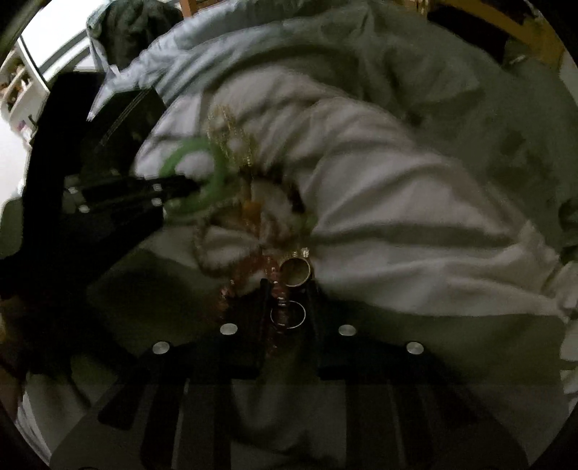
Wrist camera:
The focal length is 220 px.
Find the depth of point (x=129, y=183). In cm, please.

Its depth is about 14.9 cm.

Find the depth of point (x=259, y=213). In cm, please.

Its depth is about 16.4 cm.

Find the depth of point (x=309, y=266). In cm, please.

Its depth is about 12.6 cm.

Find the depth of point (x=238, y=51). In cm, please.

Its depth is about 24.0 cm.

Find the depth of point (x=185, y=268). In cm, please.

Its depth is about 14.7 cm.

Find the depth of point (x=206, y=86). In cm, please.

Its depth is about 18.0 cm.

